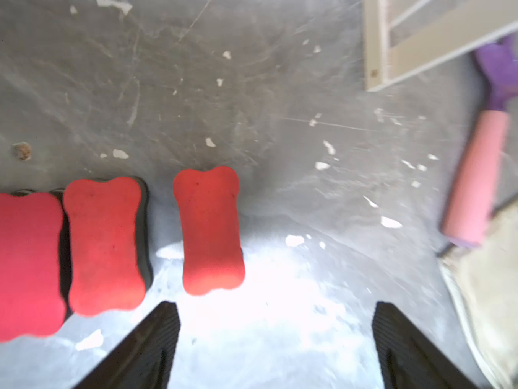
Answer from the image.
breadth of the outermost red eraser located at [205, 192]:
33 mm
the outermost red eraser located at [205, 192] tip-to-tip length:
65 mm
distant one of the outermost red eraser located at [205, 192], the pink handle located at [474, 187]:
the pink handle
